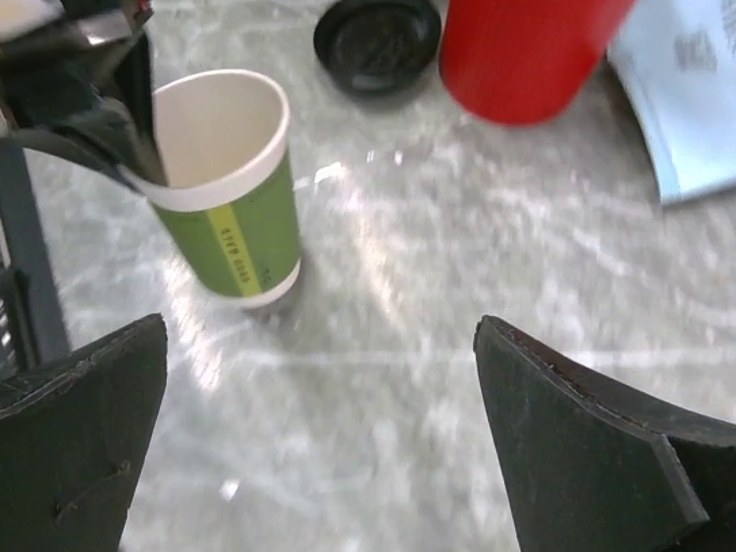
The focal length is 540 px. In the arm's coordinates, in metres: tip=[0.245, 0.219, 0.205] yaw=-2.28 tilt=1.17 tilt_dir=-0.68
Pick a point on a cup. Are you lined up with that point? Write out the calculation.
Cup: at (227, 202)
Spot straight below the gripper: (356, 380)
Gap right in the picture ≈ -0.053 m
Gap up in the picture ≈ 0.071 m
Picture right, in the arm's axes = (cos(yaw), sin(yaw)) = (cos(-2.28), sin(-2.28)) = (-0.651, -0.759)
Picture up, in the arm's axes = (-sin(yaw), cos(yaw)) = (0.759, -0.651)
Move = gap right * picture right + gap up * picture up = -0.053 * (-0.651, -0.759) + 0.071 * (0.759, -0.651) = (0.088, -0.006) m
Target = tip + move = (0.245, 0.219) + (0.088, -0.006) = (0.333, 0.213) m
Length of the move = sqrt(0.088^2 + (-0.006)^2) = 0.088 m
Lined up (within 0.02 m)? 0.088 >= 0.02, so no
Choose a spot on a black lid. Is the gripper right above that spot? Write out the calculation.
Black lid: at (377, 37)
Spot straight below the gripper: (356, 380)
Gap right in the picture ≈ 0.017 m
Gap up in the picture ≈ 0.249 m
Picture right, in the arm's axes = (cos(yaw), sin(yaw)) = (cos(-2.28), sin(-2.28)) = (-0.651, -0.759)
Picture up, in the arm's axes = (-sin(yaw), cos(yaw)) = (0.759, -0.651)
Move = gap right * picture right + gap up * picture up = 0.017 * (-0.651, -0.759) + 0.249 * (0.759, -0.651) = (0.178, -0.175) m
Target = tip + move = (0.245, 0.219) + (0.178, -0.175) = (0.423, 0.044) m
Length of the move = sqrt(0.178^2 + (-0.175)^2) = 0.250 m
Lined up (within 0.02 m)? 0.250 >= 0.02, so no
